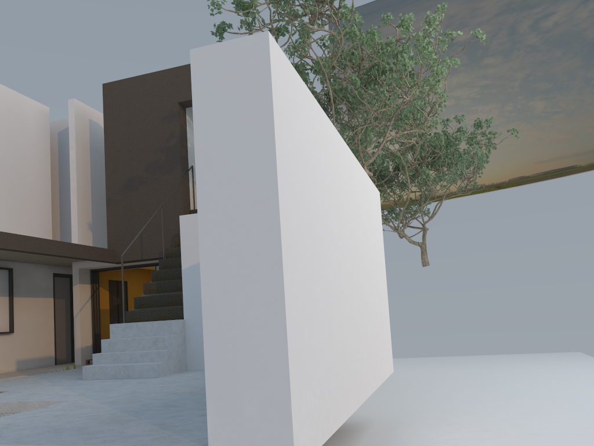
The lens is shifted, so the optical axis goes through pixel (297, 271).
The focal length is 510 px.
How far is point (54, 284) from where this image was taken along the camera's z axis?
11377 millimetres

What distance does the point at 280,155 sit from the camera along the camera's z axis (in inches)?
111

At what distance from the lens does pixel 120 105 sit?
10504 mm

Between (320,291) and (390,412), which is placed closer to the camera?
(320,291)

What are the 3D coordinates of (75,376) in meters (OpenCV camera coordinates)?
(-3.30, 1.55, 7.61)

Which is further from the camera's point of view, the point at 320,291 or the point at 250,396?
the point at 320,291

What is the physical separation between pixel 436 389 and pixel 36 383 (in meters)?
6.29

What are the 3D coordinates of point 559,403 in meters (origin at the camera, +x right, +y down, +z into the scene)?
(3.62, 1.83, 7.07)

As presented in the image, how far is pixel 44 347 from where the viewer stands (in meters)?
10.9

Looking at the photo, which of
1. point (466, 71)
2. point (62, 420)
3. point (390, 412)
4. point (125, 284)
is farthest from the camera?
point (466, 71)

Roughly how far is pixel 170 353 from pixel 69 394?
5.27ft

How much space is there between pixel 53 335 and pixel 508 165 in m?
15.6

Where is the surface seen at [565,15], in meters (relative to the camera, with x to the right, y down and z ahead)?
(9.01, -8.55, 17.16)

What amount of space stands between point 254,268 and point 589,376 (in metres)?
8.83

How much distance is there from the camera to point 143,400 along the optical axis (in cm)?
469

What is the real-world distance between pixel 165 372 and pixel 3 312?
5150 mm

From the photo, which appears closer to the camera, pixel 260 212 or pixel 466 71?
pixel 260 212

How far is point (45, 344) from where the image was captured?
35.9ft

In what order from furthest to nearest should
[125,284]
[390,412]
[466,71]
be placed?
[466,71] → [125,284] → [390,412]

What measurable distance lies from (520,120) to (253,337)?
60.1 feet

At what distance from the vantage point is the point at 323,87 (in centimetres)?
892

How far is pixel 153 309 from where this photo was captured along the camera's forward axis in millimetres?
7736

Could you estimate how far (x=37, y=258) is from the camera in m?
10.0
